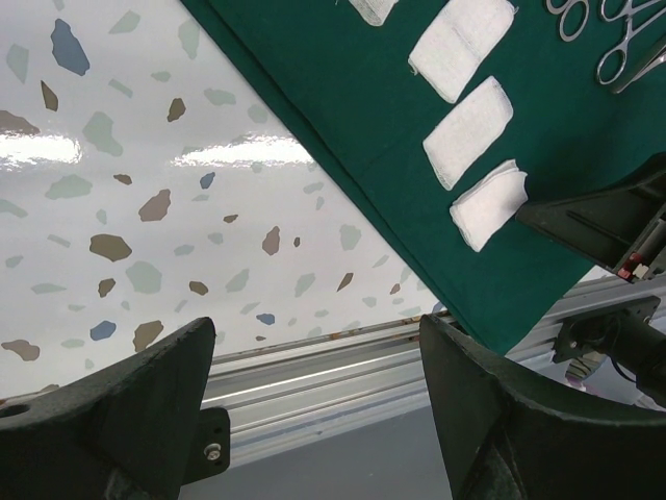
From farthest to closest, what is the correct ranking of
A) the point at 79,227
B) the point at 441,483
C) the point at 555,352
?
the point at 441,483, the point at 555,352, the point at 79,227

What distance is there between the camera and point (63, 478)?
64 mm

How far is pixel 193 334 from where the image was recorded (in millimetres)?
125

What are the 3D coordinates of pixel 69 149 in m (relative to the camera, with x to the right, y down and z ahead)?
(-0.131, -0.051, 0.195)

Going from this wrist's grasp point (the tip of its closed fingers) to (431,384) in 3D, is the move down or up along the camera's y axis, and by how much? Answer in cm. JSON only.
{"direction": "down", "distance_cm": 1.8}

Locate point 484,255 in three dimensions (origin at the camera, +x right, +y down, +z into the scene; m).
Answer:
(0.130, 0.002, 0.364)

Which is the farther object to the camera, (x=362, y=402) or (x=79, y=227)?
(x=362, y=402)

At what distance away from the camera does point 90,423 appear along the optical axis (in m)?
0.071

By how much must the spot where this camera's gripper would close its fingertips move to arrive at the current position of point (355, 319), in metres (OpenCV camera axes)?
(0.021, 0.030, 0.189)

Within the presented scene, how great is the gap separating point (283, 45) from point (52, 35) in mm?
103

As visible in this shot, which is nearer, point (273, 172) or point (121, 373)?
point (121, 373)

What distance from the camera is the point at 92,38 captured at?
179mm

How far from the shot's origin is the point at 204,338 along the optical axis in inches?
5.34

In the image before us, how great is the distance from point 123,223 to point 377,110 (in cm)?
16.3

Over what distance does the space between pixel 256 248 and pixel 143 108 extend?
0.104 m

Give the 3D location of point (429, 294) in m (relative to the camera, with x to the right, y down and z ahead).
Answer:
(0.080, 0.036, 0.362)

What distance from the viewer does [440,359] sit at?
120mm

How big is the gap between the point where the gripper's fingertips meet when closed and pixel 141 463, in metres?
0.072

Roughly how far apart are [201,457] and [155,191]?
23.0 centimetres

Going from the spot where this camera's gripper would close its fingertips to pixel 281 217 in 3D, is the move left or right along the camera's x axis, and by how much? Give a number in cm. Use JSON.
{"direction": "left", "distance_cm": 2.9}

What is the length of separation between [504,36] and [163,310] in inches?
11.23

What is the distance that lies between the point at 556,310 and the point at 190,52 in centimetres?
45.7

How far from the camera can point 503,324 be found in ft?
1.412

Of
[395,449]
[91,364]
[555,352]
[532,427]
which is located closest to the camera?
[532,427]

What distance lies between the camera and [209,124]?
0.217m

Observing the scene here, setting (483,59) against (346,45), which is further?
(483,59)

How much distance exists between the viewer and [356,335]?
347 mm
